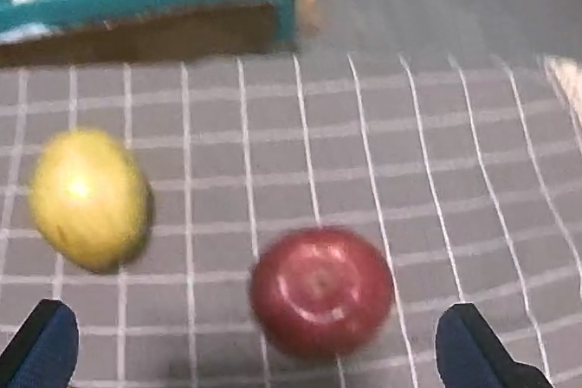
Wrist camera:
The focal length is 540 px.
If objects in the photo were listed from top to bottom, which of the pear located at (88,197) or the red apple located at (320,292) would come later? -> the red apple
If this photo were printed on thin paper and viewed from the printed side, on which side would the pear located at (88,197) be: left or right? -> left
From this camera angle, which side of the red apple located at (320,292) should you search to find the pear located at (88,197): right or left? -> left
